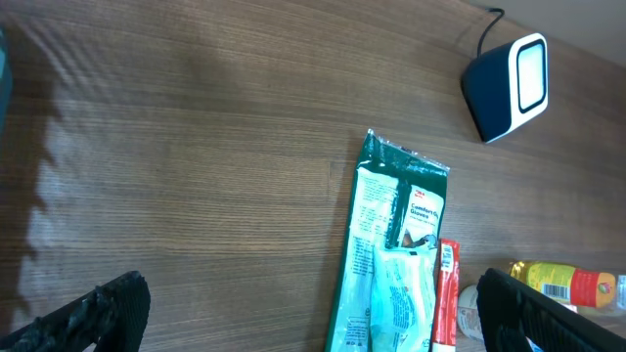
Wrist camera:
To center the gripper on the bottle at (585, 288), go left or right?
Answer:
Right
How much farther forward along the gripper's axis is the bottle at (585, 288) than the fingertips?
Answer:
200 millimeters
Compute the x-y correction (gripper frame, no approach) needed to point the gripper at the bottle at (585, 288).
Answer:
Right: 315 millimeters / down: 205 millimeters
